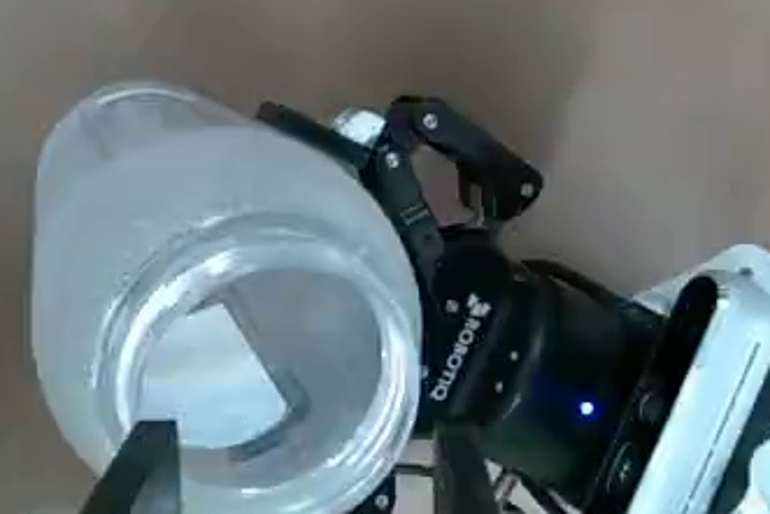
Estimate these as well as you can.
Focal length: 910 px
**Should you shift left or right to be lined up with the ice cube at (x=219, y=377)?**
Relative to the gripper, the ice cube at (x=219, y=377) is on the left.

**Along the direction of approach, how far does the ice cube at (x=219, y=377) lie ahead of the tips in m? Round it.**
The forward offset of the ice cube at (x=219, y=377) from the gripper's fingertips along the gripper's pointing direction is 0.03 meters.

